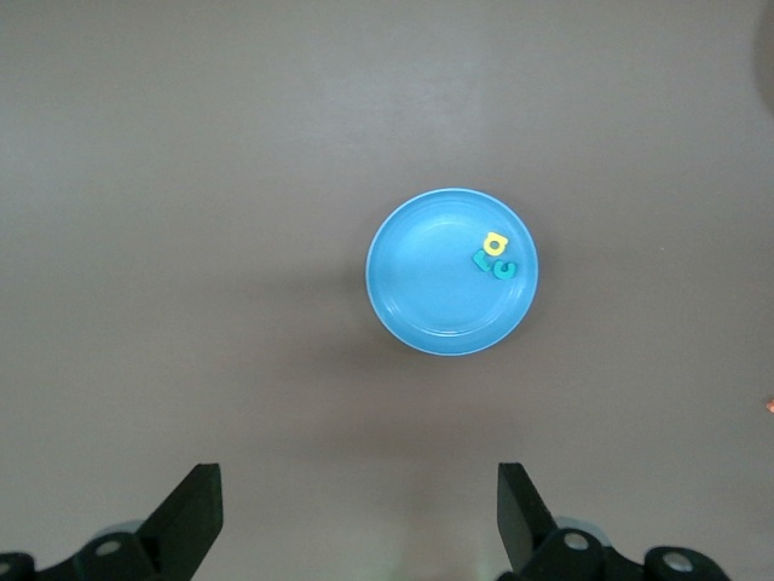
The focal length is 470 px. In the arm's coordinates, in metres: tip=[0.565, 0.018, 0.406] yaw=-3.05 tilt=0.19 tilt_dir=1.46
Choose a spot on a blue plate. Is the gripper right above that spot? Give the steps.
Blue plate: pixel (452, 257)
Where the gripper would land: (394, 253)
Error right in the image ≈ 0.070 m
Error up in the image ≈ -0.006 m
Image right, in the arm's axes = (cos(yaw), sin(yaw)) = (cos(-3.05), sin(-3.05)) = (-0.996, -0.091)
Image up, in the arm's axes = (-sin(yaw), cos(yaw)) = (0.091, -0.996)
Move = error right · image right + error up · image up = 0.070 · (-0.996, -0.091) + (-0.006) · (0.091, -0.996) = (-0.070, 0.000) m
New position = tip + move = (0.565, 0.018) + (-0.070, 0.000) = (0.495, 0.018) m
Length of the move = √((-0.070)² + 0.000²) = 0.070 m
Lined up (within 0.02 m)? 0.070 ≥ 0.02, so no
